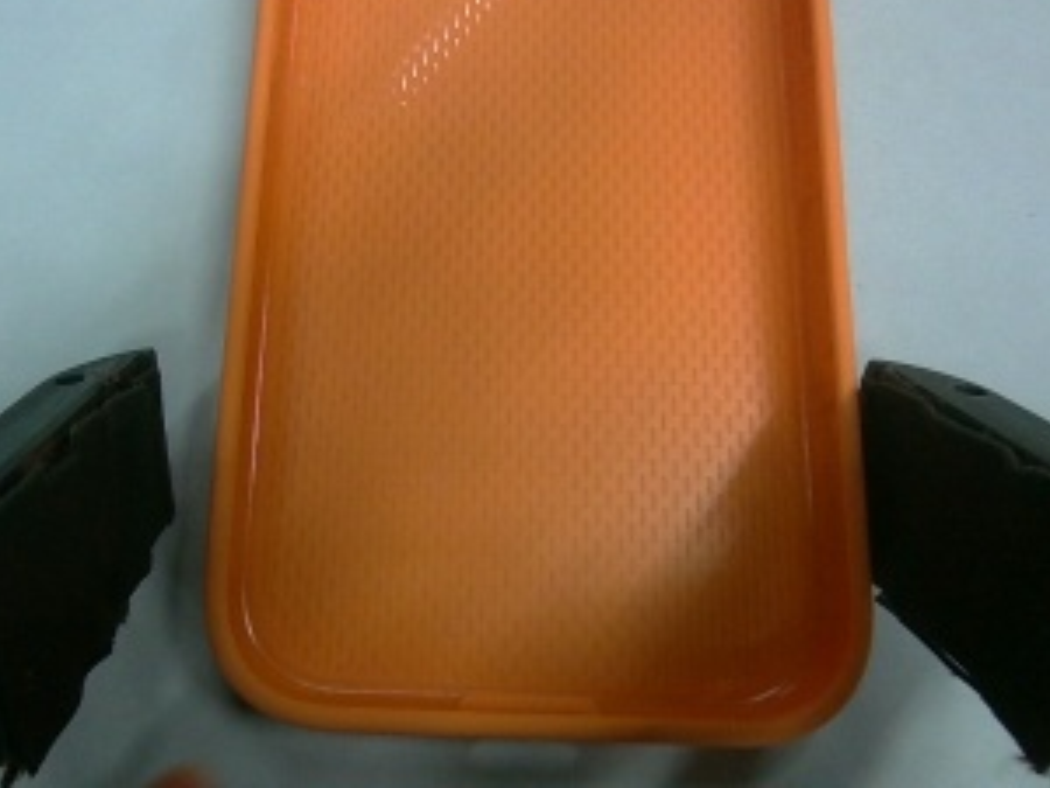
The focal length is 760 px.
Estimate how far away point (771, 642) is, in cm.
8.6
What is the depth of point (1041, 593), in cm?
6.1
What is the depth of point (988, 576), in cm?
6.6
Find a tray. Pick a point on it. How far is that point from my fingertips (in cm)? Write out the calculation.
Where the fingertips would meet: pixel (498, 419), depth ≈ 11.4 cm
Tray: pixel (540, 551), depth ≈ 9.4 cm
Ahead = object depth - fingertip depth = 9.4 - 11.4 = -2.0 cm
Right of the fingertips ≈ 0.4 cm
Down from the fingertips ≈ 1.5 cm
Distance = √(ahead² + right² + down²) = √((-2.0)² + 0.4² + 1.5²) = 2.5 cm
